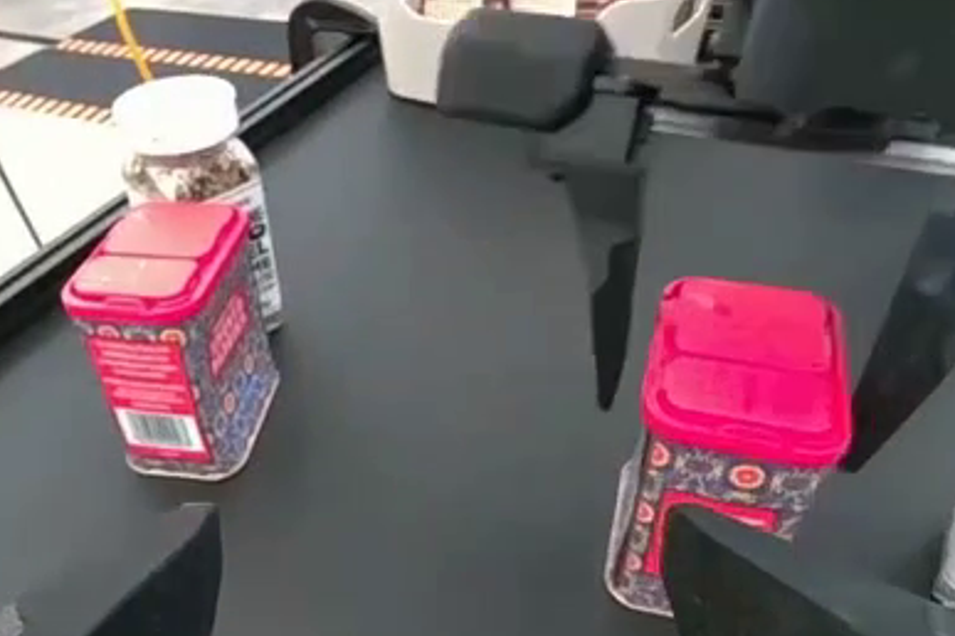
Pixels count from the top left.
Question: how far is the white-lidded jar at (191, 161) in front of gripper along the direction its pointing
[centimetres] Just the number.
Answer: 21.2

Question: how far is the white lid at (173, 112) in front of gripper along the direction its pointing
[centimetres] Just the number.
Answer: 22.4

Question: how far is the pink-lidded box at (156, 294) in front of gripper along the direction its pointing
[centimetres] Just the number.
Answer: 14.9

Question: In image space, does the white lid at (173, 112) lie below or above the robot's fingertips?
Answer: above

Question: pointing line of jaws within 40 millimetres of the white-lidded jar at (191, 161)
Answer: nope

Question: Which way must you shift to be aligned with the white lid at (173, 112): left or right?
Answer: left

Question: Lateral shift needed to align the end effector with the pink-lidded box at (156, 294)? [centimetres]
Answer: left by 7.5

